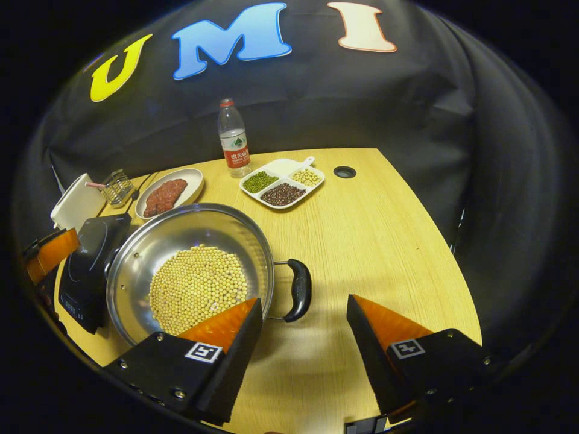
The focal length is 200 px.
(1) Does the camera see the pot at (x=190, y=271) at a greater distance than the surface at (x=388, y=293)? (Y/N)
Solution: Y
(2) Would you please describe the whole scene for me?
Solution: A light wooden table stands in front of black fabric, with large colourful letters hanging above it. On the table are a metal pot, a plate of reddish food, a bottle with a red cap and a white divided dish of small beans or grains. Two dark gripper fingers with orange parts reach in from the bottom of the view.
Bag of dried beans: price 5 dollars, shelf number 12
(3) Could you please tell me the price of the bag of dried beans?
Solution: The bag of dried beans costs 5 dollars.
(4) How much further from the lens than the surface at (x=209, y=301) is the surface at (x=434, y=184)? Tell me briefly.
Solution: About 291 millimeters further away.
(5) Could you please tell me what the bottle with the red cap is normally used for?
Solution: Holding drinks.
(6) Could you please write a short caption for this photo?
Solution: A gripper reaches over a wooden table set with cooking ingredients and cookware.
